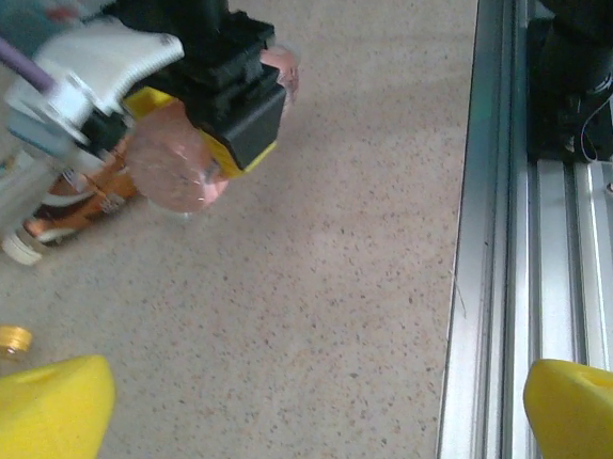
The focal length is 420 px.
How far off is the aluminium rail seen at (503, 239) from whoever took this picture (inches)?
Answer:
Roughly 13 inches.
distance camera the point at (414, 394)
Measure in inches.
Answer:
Roughly 11 inches.
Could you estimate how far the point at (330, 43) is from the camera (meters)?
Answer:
Roughly 0.51 meters.
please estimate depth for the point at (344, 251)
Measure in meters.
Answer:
Roughly 0.36 meters.
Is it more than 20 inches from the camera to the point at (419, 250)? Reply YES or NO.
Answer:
NO.
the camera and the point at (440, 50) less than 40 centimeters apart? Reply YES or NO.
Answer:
NO.
